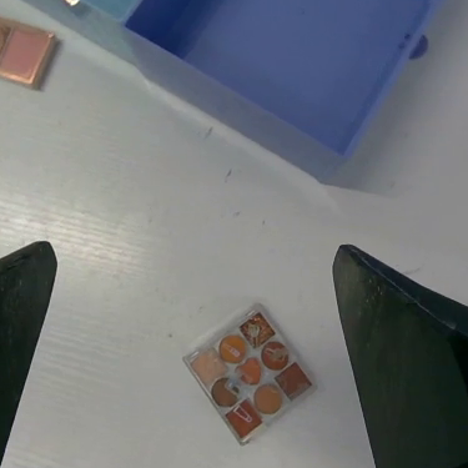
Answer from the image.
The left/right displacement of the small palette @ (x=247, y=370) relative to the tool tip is 3.1 centimeters right.
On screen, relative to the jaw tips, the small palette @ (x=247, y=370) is lower.
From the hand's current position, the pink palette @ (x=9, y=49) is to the left.
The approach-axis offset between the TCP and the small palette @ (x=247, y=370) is 4.2 centimeters.
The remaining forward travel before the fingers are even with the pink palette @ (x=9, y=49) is 25.1 centimeters.
